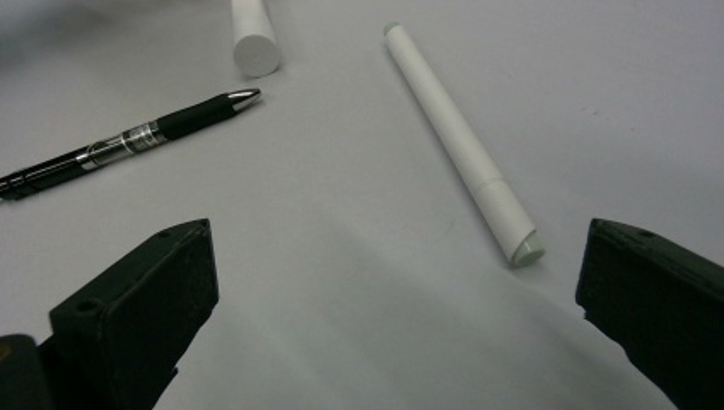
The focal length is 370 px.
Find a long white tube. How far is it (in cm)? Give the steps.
Position in the image: (465, 144)
Edge pixels: (446, 153), (474, 136)
Size in the image = sqrt((474 - 446)^2 + (153 - 136)^2) = 33 px
Physical size ≈ 1.2 cm
Distance from the camera = focal length * physical size / size in the image = 370 * 1.2 / 33 = 13.5 cm
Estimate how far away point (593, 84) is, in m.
0.16
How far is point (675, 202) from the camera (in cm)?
12.7
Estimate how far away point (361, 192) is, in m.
0.15
